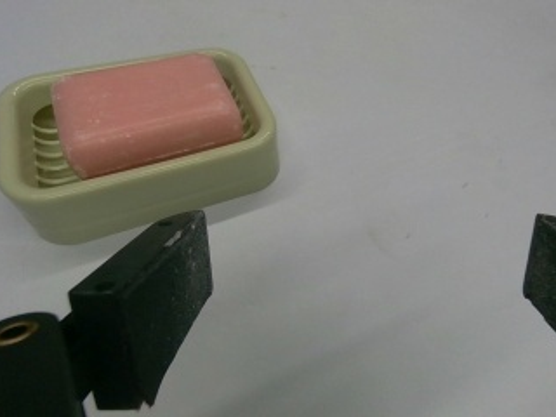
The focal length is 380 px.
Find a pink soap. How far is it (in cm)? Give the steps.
Position in the image: (139, 108)
Edge pixels: (60, 132), (228, 90)
Size in pixels = sqrt((228 - 60)**2 + (132 - 90)**2) = 173 px
Real size ~ 7.4 cm
Depth = focal length * real size / size in pixels = 380 * 7.4 / 173 = 16.3 cm
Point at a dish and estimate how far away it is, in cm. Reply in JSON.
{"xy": [138, 195], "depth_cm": 17.0}
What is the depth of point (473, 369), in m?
0.168
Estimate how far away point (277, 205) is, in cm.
20.2
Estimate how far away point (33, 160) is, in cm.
17.4
